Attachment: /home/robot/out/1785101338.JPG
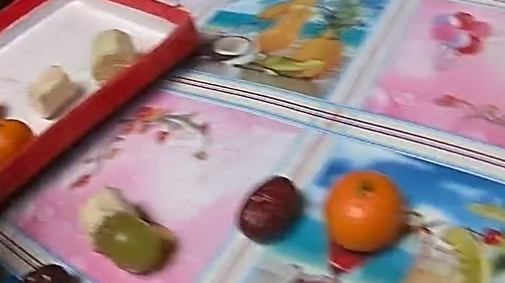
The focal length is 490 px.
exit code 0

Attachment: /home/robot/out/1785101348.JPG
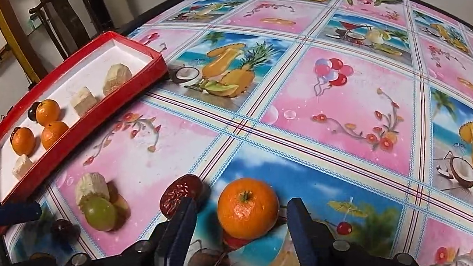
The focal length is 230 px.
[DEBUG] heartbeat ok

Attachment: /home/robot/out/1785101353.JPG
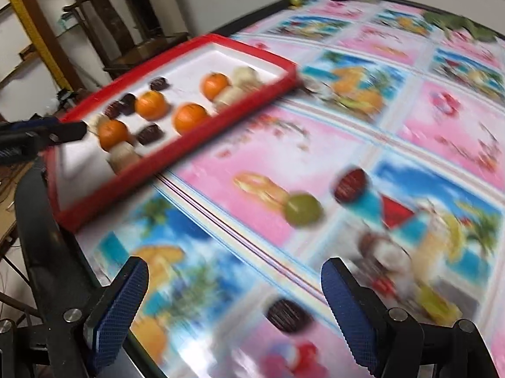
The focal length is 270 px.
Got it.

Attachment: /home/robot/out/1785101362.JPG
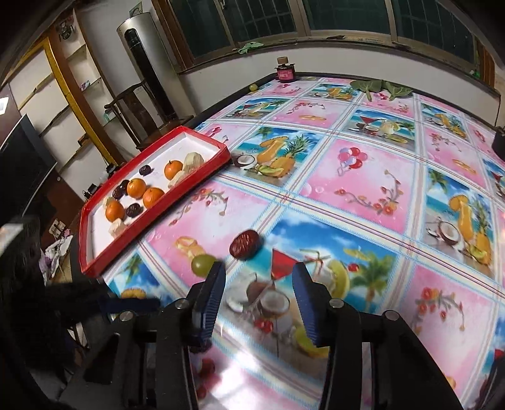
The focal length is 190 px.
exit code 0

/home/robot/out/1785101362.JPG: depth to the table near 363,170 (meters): 0.211
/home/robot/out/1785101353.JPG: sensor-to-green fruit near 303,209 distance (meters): 0.172
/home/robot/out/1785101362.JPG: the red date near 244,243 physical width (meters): 0.032
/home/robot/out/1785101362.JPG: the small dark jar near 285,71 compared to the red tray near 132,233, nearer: red tray
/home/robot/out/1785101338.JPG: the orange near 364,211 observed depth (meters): 0.183
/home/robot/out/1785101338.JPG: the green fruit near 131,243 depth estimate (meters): 0.209
